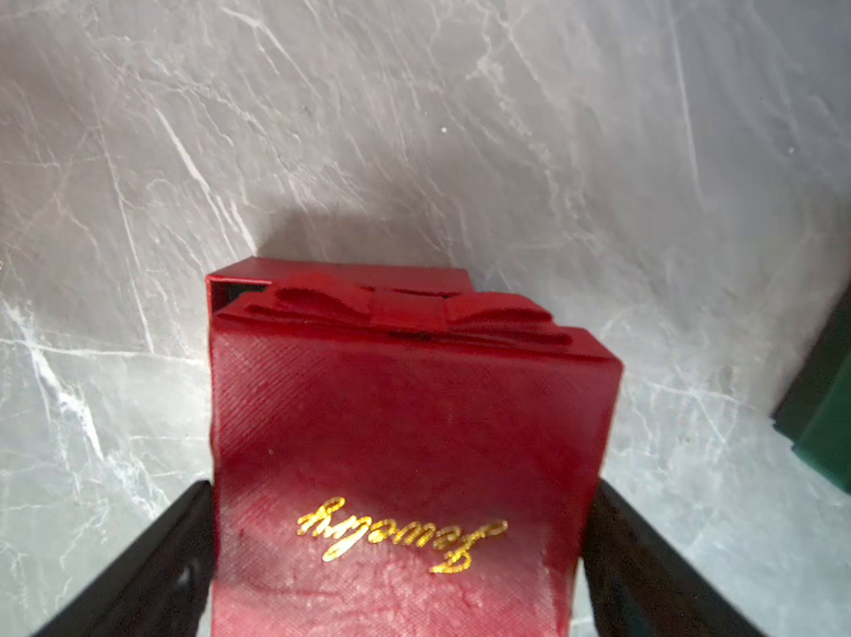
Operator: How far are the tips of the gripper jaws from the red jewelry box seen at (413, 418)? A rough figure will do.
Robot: 0.02 m, roughly.
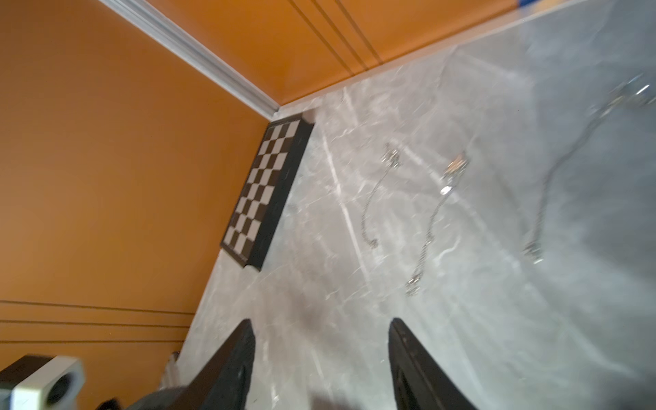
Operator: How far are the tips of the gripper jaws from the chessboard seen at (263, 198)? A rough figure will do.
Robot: 0.40 m, roughly.
